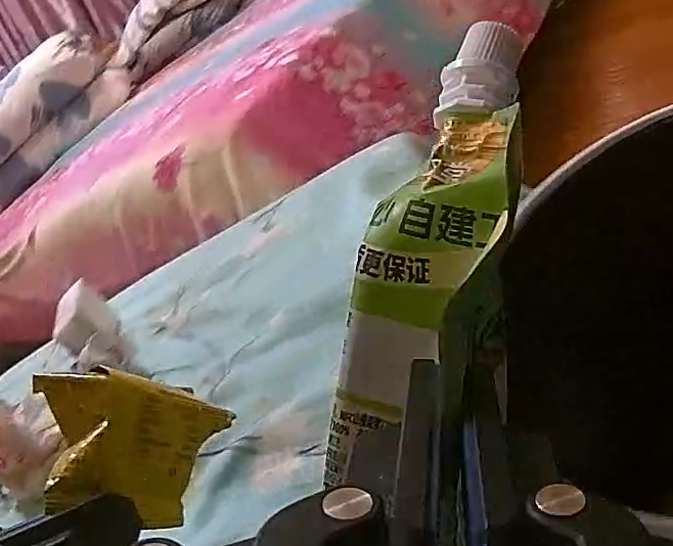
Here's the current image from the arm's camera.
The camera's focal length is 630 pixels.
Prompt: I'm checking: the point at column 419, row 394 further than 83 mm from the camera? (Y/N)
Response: Y.

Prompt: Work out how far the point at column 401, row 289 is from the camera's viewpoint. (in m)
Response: Roughly 0.116 m.

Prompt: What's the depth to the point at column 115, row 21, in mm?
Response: Roughly 2807 mm.

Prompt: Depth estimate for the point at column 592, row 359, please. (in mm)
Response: Roughly 220 mm.

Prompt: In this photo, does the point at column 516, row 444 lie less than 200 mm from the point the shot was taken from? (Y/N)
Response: Y.

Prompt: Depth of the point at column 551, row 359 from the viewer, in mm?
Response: Roughly 213 mm.

